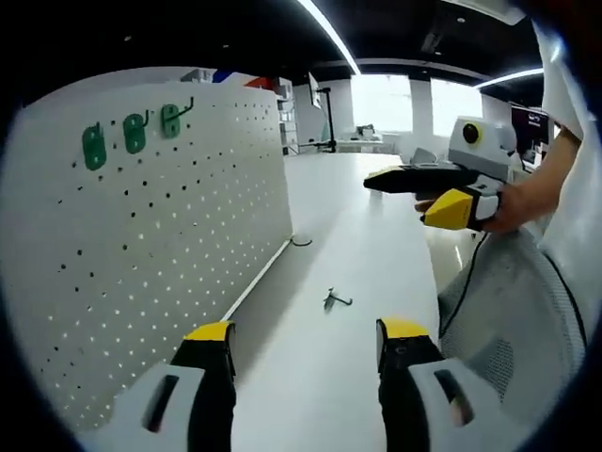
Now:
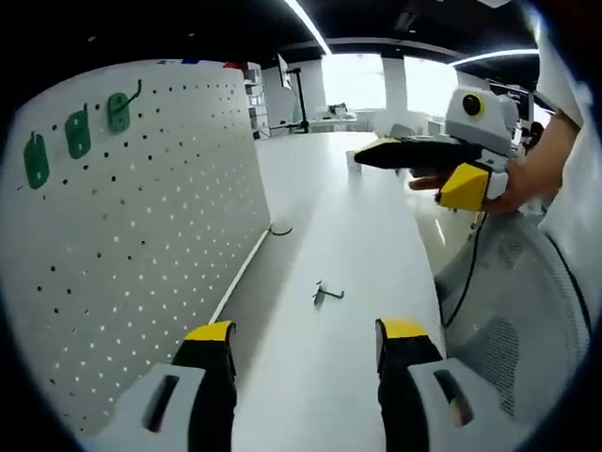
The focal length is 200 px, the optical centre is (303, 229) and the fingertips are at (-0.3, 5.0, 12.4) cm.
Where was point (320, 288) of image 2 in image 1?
[331, 294]
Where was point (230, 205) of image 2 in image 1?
[258, 213]
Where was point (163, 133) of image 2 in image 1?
[207, 142]
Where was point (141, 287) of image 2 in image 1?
[158, 282]
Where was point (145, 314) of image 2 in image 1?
[159, 306]
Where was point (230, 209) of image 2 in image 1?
[258, 217]
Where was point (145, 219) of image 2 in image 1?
[185, 216]
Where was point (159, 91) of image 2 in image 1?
[205, 106]
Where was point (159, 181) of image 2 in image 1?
[200, 183]
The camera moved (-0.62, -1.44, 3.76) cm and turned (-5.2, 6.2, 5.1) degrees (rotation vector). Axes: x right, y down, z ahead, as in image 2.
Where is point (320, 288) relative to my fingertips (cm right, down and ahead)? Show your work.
Match in image 1: (331, 294)
Lens distortion: too large to triangulate
Estimated depth ≈ 30.6 cm
Right of the camera ≈ 2.7 cm
Down from the camera ≈ 9.2 cm
From the fingertips = (right, down, depth) - fingertips = (2.7, 9.2, 30.6) - (-0.3, 5.0, 12.4) = (3.0, 4.2, 18.2) cm
Between the fingers? no
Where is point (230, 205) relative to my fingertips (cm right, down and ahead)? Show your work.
Match in image 1: (258, 213)
Lens distortion: small
Without the rotation = (258, 213) rotated by (5.2, -6.2, -5.1) degrees = (232, 199)
Parallax in y = 199 - 205 = -6 px, too small to triangulate
Estimated depth ≈ 32.5 cm
Right of the camera ≈ -12.5 cm
Down from the camera ≈ -4.2 cm
From the fingertips = (right, down, depth) - fingertips = (-12.5, -4.2, 32.5) - (-0.3, 5.0, 12.4) = (-12.2, -9.2, 20.1) cm
Between the fingers? no
